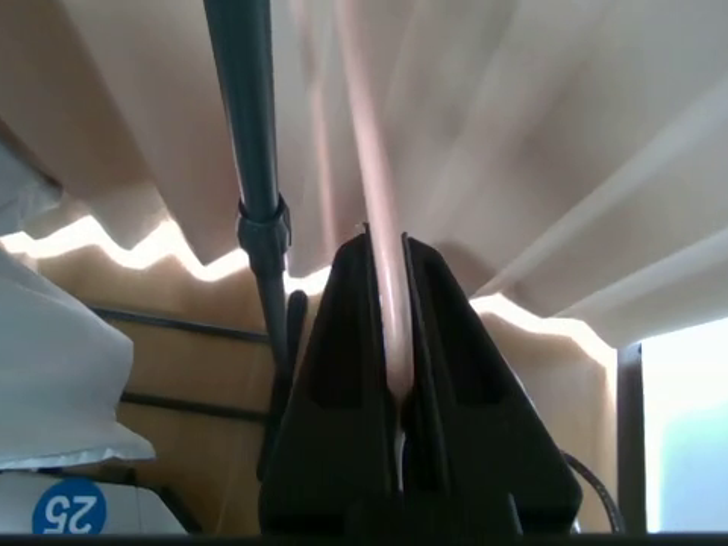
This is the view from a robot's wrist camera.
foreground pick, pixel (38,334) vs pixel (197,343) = pixel (38,334)
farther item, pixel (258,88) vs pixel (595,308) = pixel (595,308)
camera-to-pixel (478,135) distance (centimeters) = 59
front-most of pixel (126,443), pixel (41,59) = pixel (41,59)
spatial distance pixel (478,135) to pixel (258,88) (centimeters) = 48
